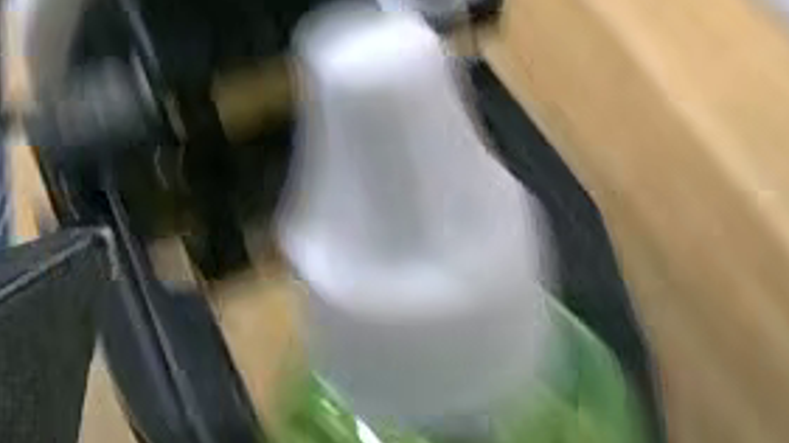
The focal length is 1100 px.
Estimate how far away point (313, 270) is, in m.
0.11
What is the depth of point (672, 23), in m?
0.42
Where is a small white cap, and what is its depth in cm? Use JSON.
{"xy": [414, 245], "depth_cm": 10.6}
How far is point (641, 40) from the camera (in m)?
0.41
